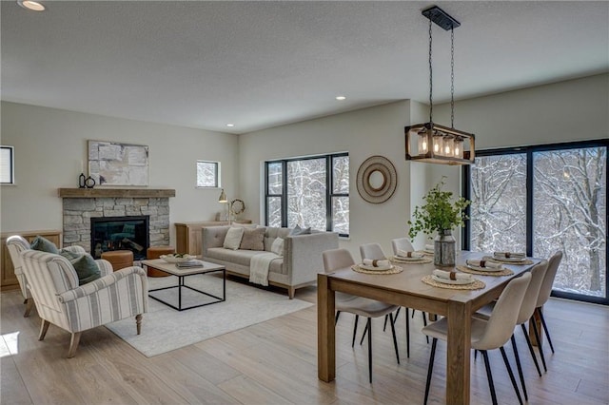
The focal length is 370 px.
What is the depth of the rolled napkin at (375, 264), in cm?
284.0
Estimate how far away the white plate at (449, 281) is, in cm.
234.4
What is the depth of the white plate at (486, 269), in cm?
278.0
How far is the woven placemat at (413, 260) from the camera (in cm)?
320.2
